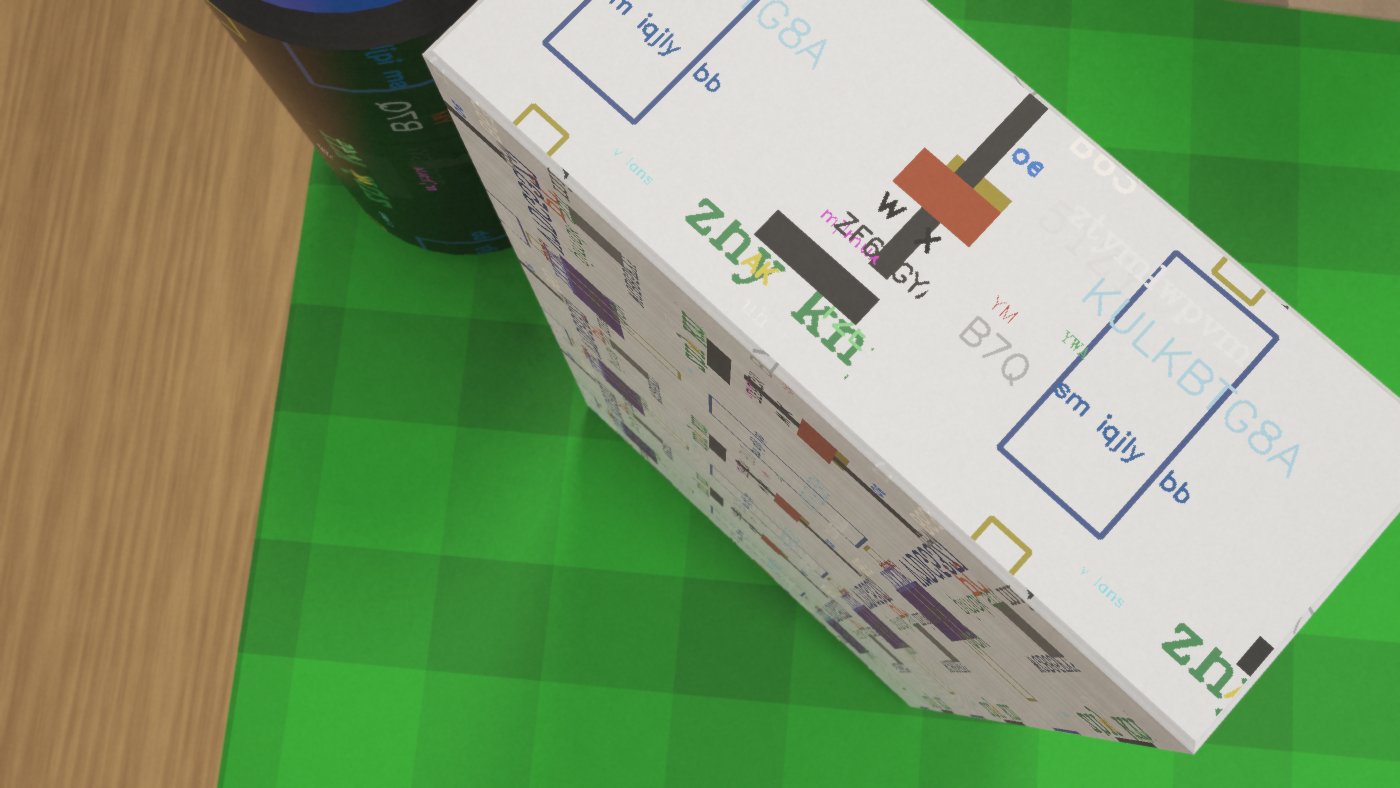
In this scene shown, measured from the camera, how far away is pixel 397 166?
25.3cm

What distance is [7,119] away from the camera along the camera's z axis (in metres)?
1.189

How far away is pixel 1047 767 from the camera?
0.290m

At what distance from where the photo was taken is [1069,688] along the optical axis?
0.139 meters

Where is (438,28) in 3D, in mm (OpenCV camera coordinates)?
(-38, -53, 206)

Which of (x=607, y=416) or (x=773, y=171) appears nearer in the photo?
(x=773, y=171)

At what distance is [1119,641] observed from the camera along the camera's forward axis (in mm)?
120

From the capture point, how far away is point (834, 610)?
0.253 m

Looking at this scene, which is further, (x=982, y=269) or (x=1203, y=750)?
(x=1203, y=750)

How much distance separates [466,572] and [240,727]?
0.056 meters

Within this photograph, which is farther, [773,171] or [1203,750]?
[1203,750]

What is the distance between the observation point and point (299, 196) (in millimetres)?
1174

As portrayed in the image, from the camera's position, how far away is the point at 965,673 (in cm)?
18.7

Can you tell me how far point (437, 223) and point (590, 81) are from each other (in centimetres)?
16.0

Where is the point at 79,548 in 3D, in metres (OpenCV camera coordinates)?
(-0.489, 0.122, 1.119)

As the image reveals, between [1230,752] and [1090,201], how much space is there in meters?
0.200

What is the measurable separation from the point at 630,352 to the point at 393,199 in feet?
0.346
